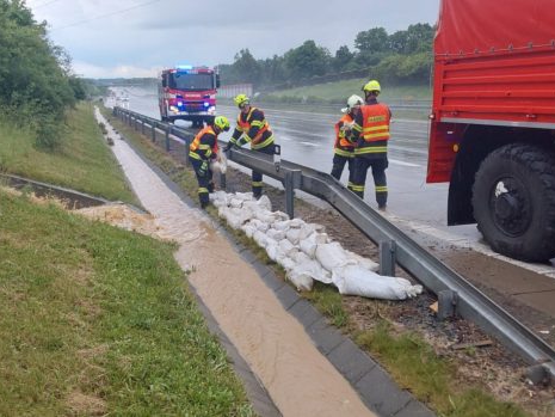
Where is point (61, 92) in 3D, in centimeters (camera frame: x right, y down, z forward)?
(-621, -333, 1760)

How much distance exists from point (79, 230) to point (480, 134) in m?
4.61

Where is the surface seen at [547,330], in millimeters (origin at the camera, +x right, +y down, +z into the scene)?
(1942, 878, 4553)

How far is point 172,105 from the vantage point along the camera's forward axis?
88.6 feet

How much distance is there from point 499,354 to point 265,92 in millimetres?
64210

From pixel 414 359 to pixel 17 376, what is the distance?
251cm

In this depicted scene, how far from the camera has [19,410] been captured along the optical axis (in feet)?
10.3

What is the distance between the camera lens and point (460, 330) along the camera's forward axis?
177 inches

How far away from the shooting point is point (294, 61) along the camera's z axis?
6687 centimetres

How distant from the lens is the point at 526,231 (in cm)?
620

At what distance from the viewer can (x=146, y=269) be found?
6.12m

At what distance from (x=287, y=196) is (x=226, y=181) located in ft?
13.2

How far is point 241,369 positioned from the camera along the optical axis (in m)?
4.45

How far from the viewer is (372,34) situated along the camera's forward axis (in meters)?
59.3

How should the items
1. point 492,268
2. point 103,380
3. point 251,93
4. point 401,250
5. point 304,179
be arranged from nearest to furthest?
point 103,380
point 401,250
point 492,268
point 304,179
point 251,93

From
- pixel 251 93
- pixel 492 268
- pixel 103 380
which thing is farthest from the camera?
pixel 251 93

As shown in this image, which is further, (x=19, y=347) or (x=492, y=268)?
(x=492, y=268)

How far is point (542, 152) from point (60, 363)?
15.6 ft

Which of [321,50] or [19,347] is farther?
[321,50]

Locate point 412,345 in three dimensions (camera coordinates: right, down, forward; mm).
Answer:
(937, 955, 4357)

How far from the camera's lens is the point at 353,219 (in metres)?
6.01

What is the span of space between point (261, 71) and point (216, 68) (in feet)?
172

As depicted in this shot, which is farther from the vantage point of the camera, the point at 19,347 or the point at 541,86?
the point at 541,86
